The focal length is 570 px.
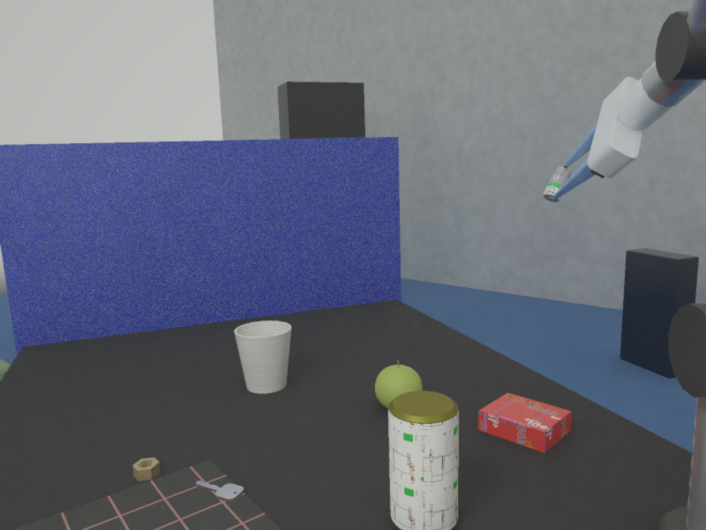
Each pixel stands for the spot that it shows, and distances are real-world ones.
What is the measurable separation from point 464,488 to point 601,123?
507mm

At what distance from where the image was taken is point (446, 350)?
3.422 feet

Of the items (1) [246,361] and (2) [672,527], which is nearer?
(2) [672,527]

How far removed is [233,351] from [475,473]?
1.882 ft

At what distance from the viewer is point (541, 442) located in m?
0.676

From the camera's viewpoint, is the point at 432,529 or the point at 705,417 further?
the point at 432,529

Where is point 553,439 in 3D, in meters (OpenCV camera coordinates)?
(0.245, 0.213, 0.692)

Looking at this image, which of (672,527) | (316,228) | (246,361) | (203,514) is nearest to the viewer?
(672,527)

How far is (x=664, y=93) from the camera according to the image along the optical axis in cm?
66.1

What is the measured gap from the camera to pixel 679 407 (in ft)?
6.926

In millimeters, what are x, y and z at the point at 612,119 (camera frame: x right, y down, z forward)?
(335, -187, 732)

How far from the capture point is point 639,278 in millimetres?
2469

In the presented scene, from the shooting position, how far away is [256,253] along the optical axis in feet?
4.196

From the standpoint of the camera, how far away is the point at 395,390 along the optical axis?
2.533ft

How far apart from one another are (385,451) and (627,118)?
1.683 feet

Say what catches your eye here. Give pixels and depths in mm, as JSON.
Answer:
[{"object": "cup", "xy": [264, 354], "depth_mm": 855}, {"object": "nut", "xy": [146, 469], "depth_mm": 644}, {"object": "box", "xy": [525, 421], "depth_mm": 698}, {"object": "battery", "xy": [556, 183], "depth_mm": 876}]

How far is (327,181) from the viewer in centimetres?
131.0

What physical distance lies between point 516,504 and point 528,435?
0.123m
